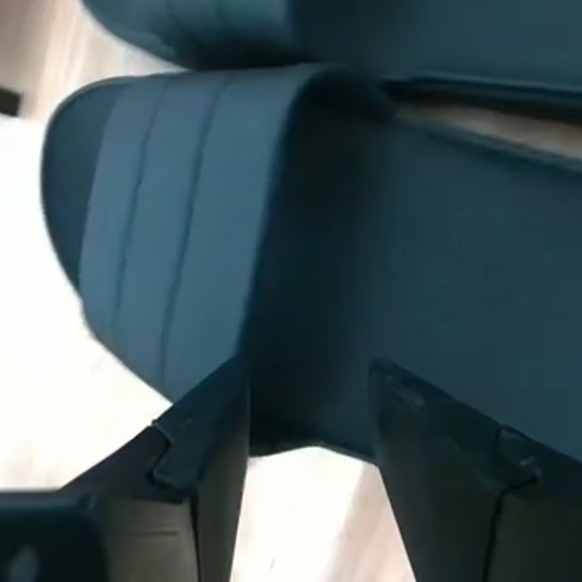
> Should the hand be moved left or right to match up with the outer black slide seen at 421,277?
right
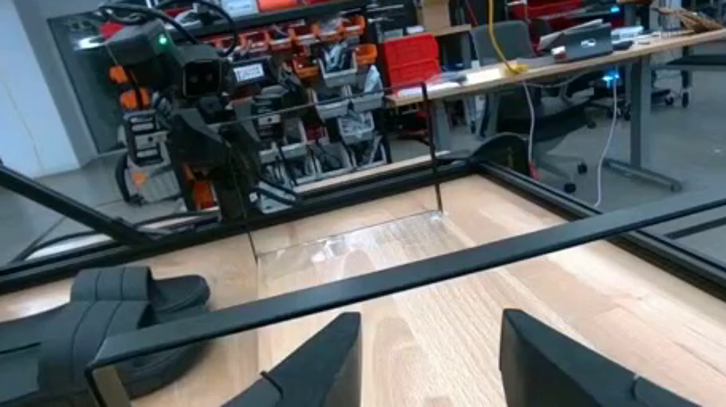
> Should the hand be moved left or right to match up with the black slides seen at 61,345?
left
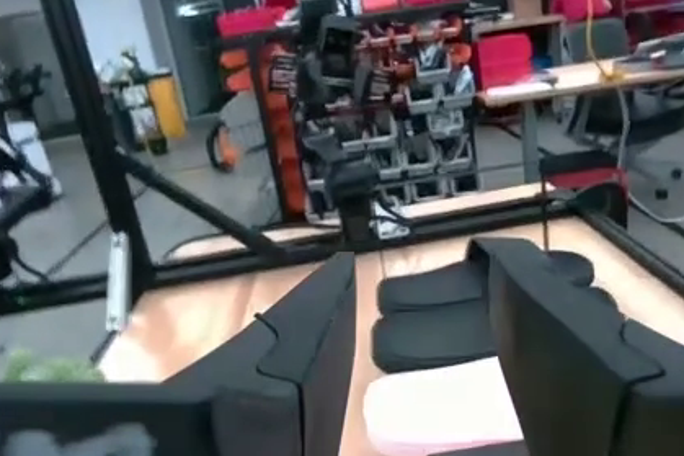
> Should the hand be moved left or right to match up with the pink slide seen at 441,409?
right
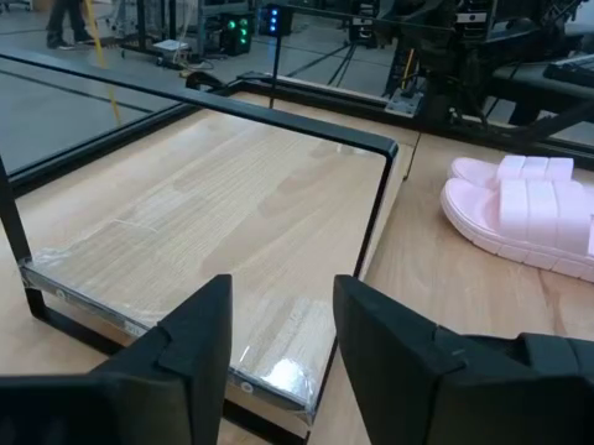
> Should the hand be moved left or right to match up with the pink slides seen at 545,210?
right
